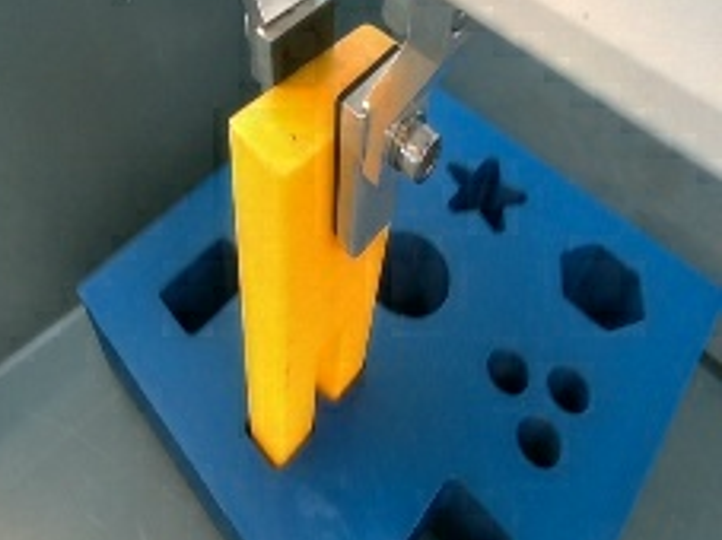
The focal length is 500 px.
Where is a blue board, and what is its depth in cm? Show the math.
Location: (453, 522)
Edge pixels: (227, 532), (661, 248)
Size in pixels = sqrt((661 - 227)^2 + (532 - 248)^2) = 519 px
Real size: about 23.9 cm
Depth = focal length * real size / size in pixels = 500 * 23.9 / 519 = 23.0 cm
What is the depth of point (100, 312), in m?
0.235
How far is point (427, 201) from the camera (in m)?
0.273
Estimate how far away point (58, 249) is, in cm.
28.2
